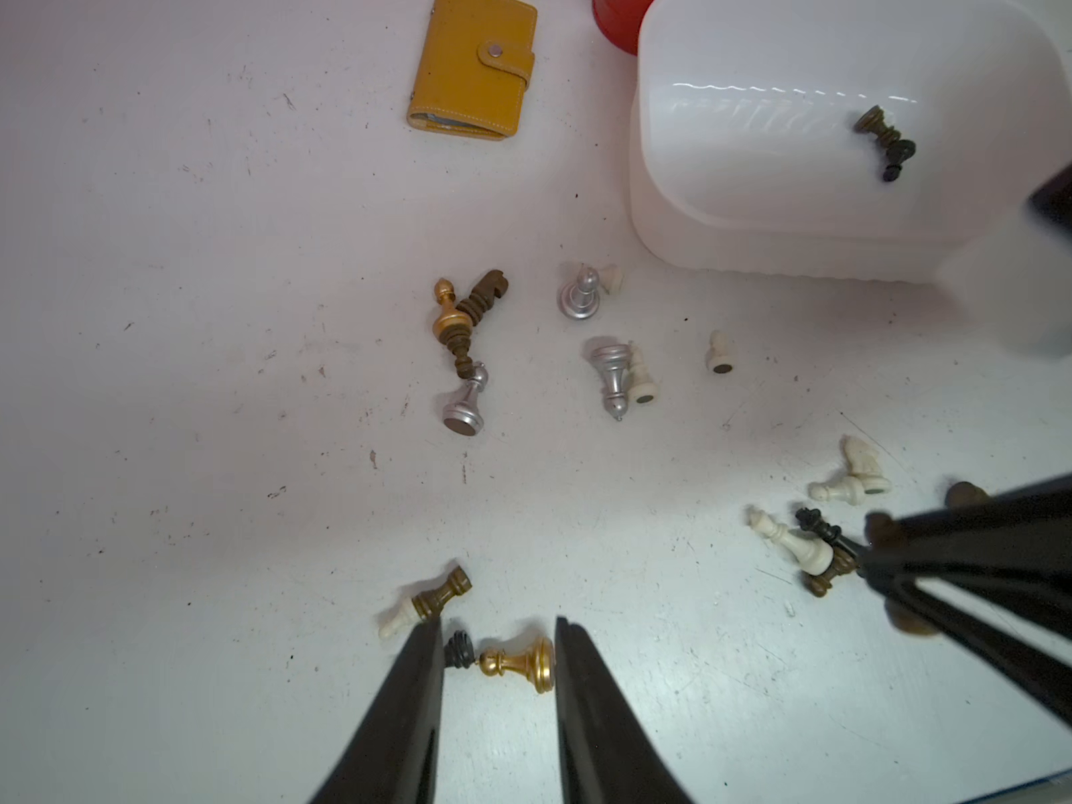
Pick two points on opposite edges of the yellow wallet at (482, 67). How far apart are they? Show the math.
True span ~ 7.9 cm
Opposite edges: (422, 53), (529, 79)
Span in pixels = sqrt((529 - 422)**2 + (79 - 53)**2) = 110 px
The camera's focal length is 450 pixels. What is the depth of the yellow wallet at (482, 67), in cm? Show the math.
Distance from the camera = focal length * true span / span in pixels = 450 * 7.9 / 110 = 32.3 cm
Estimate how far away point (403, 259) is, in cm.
30.3
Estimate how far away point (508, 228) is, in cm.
30.7
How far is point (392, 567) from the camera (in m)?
0.259
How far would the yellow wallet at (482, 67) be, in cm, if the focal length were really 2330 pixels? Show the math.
Distance from the camera = focal length * true span / span in pixels = 2330 * 7.9 / 110 = 167.3 cm
